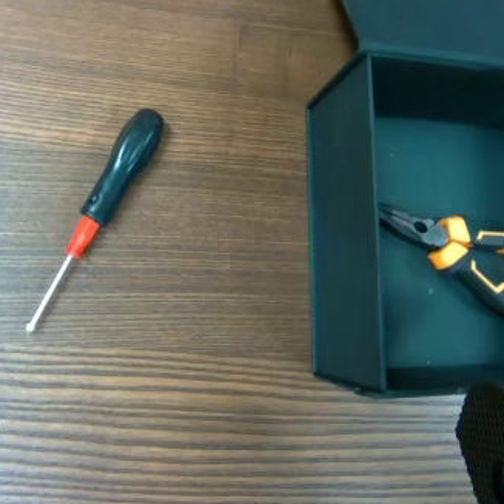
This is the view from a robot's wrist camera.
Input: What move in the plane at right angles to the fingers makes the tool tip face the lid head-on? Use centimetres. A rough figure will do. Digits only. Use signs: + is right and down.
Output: [15, -6]
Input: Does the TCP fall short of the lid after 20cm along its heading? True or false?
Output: True
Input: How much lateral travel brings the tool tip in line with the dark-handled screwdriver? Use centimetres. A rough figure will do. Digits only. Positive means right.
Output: -5
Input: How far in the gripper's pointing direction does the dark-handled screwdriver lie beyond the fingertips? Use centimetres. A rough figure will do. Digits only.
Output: 22
